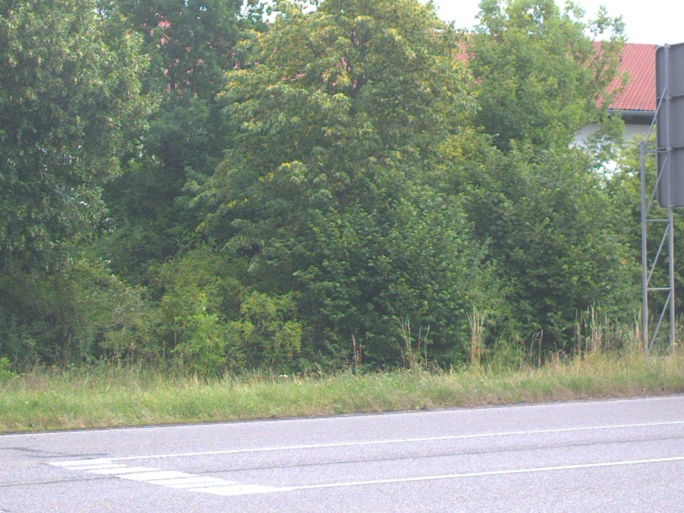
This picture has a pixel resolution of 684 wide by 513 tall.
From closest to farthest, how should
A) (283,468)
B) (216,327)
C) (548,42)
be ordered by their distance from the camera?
(283,468) → (216,327) → (548,42)

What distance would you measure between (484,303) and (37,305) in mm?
8082

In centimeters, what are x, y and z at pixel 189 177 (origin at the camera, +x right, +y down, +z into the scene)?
(-310, -159, 3714)

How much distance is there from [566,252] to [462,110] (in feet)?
11.2

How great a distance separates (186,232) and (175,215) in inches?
16.6

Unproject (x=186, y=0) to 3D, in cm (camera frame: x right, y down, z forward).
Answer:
(-307, -505, 3631)

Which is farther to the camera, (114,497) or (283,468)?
(283,468)

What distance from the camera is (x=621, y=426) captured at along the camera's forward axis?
704 inches

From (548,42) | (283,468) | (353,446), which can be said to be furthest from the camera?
(548,42)

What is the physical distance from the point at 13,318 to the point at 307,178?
5.84 m

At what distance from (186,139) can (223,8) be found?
291 cm

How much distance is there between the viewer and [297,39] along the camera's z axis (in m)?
30.9

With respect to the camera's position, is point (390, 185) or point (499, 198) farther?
point (499, 198)

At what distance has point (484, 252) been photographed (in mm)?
31098

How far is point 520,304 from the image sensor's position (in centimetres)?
3112

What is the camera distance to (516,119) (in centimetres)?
3665

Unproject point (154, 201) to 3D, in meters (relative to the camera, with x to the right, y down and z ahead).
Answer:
(-3.76, -1.09, 36.64)

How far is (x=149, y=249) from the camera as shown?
118ft

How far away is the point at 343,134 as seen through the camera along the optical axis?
1211 inches

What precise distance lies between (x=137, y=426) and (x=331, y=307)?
1059 cm

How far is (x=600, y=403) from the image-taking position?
2178 cm

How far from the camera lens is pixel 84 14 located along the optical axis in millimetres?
27626

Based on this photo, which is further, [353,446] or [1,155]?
[1,155]
